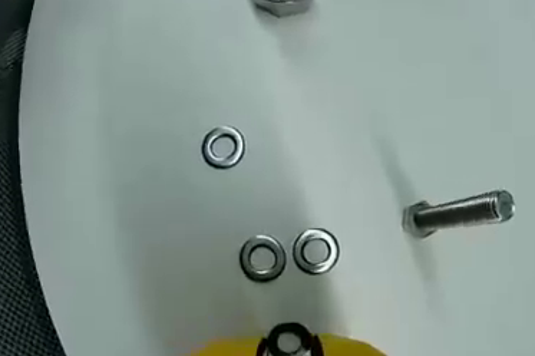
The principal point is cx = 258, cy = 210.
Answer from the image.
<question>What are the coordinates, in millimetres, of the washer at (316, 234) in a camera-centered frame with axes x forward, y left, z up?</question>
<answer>(129, -17, -13)</answer>
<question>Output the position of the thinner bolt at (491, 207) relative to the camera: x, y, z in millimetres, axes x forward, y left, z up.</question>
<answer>(73, -64, -1)</answer>
